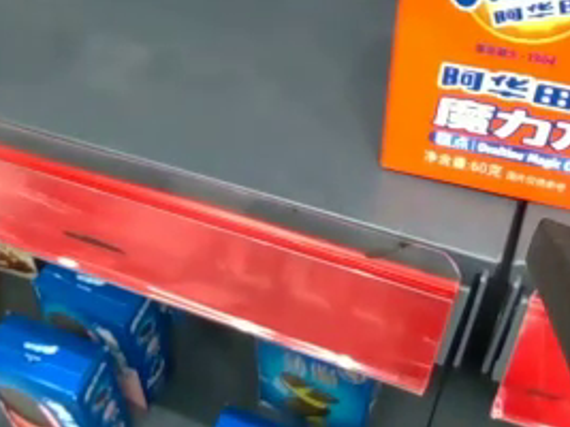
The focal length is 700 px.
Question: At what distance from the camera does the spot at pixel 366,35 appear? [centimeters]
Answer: Roughly 30.7 centimeters.

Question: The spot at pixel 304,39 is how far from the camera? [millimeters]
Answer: Roughly 305 millimeters.

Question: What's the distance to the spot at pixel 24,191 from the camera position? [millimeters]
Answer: Roughly 261 millimeters.

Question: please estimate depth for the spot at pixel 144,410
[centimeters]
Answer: Roughly 61.4 centimeters.

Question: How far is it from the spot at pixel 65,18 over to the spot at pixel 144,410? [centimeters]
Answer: Roughly 39.9 centimeters.

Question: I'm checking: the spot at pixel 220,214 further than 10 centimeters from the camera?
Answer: Yes.

